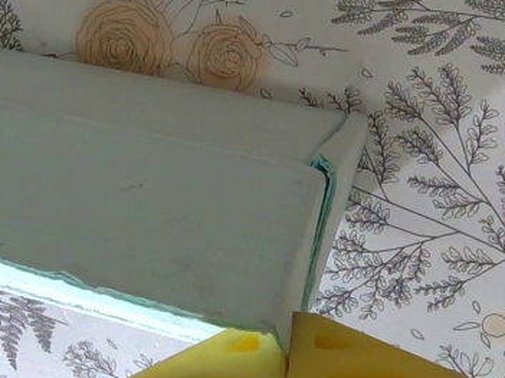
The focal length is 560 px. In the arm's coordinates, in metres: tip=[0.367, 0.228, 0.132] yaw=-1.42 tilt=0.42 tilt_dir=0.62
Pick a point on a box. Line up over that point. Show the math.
Box: pixel (157, 204)
Going straight down, the gripper lands at: (345, 208)
Gap right in the picture: about -0.021 m
Gap up in the picture: about 0.023 m
Picture right, in the arm's axes = (cos(yaw), sin(yaw)) = (cos(-1.42), sin(-1.42)) = (0.150, -0.989)
Picture up, in the arm's axes = (-sin(yaw), cos(yaw)) = (0.989, 0.150)
Move = gap right * picture right + gap up * picture up = -0.021 * (0.150, -0.989) + 0.023 * (0.989, 0.150) = (0.020, 0.024) m
New position = tip + move = (0.367, 0.228) + (0.020, 0.024) = (0.387, 0.252) m
Length of the move = sqrt(0.020^2 + 0.024^2) = 0.031 m
Already lined up (within 0.02 m)? 0.031 >= 0.02, so no
